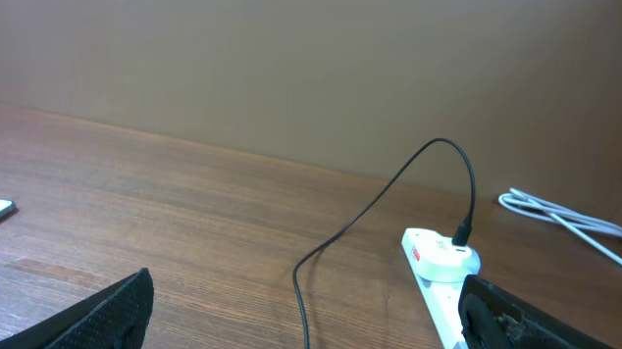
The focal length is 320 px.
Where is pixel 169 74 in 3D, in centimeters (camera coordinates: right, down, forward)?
(-27.1, -19.0, 60.1)

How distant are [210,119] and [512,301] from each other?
0.62 meters

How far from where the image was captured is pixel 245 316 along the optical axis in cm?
29.8

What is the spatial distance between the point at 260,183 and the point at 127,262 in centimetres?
24.2

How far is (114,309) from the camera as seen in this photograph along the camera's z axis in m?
0.08

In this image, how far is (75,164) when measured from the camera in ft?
1.63

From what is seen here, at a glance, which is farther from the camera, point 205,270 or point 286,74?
point 286,74

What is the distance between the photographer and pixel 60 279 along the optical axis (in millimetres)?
299

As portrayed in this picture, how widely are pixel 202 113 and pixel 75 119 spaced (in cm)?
28.7

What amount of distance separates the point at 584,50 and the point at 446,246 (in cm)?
41.8

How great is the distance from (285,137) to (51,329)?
573mm

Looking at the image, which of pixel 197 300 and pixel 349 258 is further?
pixel 349 258

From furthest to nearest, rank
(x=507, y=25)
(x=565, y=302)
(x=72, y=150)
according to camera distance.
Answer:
1. (x=72, y=150)
2. (x=507, y=25)
3. (x=565, y=302)

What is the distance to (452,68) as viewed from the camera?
1.755 ft

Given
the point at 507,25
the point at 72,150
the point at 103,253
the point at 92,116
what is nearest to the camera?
the point at 103,253

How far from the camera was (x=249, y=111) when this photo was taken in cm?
61.1

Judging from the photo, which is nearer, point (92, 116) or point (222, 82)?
point (222, 82)

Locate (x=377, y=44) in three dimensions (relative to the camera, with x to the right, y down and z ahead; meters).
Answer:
(0.112, -0.219, 0.535)

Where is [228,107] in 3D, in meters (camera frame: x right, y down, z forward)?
(-0.161, -0.130, 0.613)

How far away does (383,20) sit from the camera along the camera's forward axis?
518 mm

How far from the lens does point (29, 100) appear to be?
26.15 inches

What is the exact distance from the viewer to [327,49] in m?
0.55

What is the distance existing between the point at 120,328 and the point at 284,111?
0.55 meters
